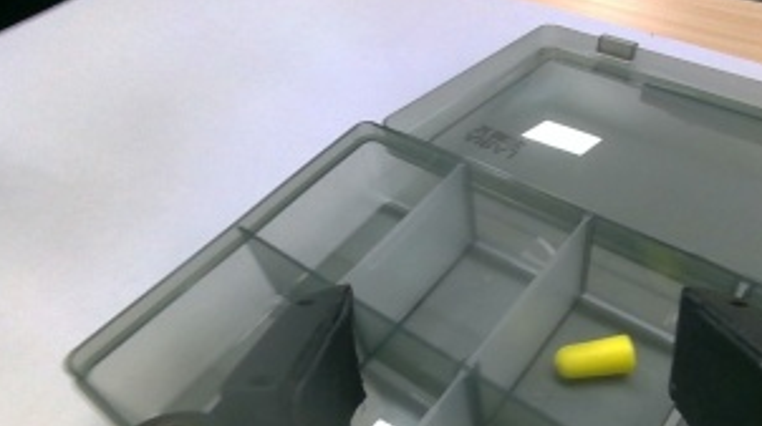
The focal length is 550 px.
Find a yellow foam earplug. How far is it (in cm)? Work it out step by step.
Position in the image: (599, 359)
Opposite edges: (555, 362), (633, 353)
Size in pixels = √((633 - 555)² + (362 - 353)²) = 79 px
Real size ≈ 2.4 cm
Distance from the camera = focal length × real size / size in pixels = 550 × 2.4 / 79 = 16.7 cm
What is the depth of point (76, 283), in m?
0.229
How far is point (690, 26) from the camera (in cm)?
34.3
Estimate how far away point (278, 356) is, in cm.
7.6
